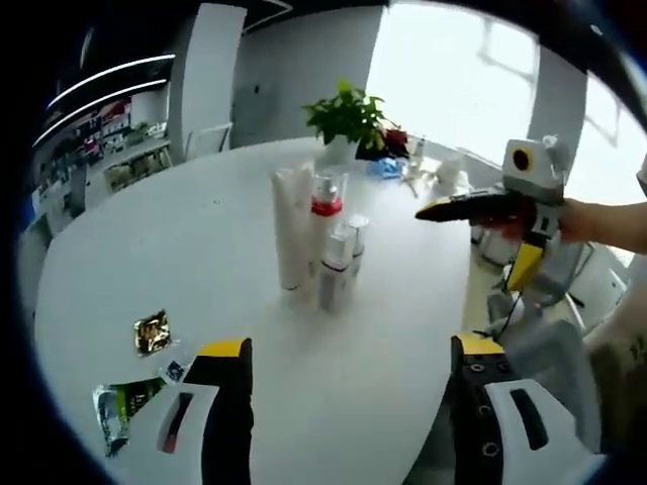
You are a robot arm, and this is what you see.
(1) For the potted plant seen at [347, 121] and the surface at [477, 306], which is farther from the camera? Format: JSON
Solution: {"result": "surface at [477, 306]"}
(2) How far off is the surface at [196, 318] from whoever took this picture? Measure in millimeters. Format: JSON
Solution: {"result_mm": 224}
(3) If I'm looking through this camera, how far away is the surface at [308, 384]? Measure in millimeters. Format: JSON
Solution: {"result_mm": 195}
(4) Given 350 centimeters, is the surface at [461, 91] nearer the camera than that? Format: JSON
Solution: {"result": true}
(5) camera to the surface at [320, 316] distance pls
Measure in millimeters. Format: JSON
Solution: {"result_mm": 271}
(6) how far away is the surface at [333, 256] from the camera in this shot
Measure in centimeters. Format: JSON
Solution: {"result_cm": 22}
